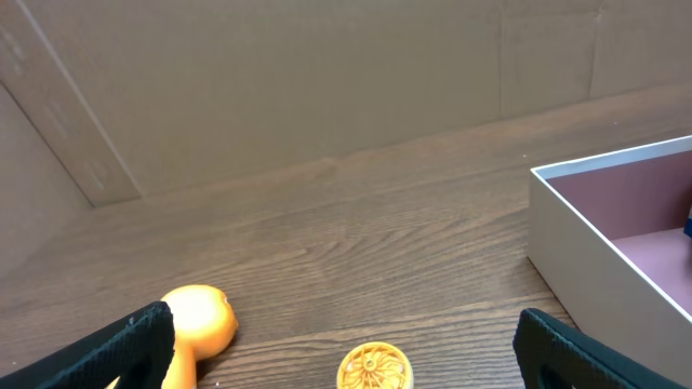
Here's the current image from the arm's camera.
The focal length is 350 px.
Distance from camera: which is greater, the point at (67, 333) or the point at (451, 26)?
The point at (451, 26) is the more distant one.

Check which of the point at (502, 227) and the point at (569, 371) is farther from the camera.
The point at (502, 227) is farther.

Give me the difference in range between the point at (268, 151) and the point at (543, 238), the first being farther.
Approximately 33.2 cm.

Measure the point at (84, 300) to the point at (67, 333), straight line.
My estimate is 5.1 cm.

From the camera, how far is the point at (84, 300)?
Estimated at 41.6 cm.

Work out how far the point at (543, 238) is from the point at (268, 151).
roughly 45.5 cm

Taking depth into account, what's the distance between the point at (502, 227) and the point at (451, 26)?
It's about 32.1 cm.

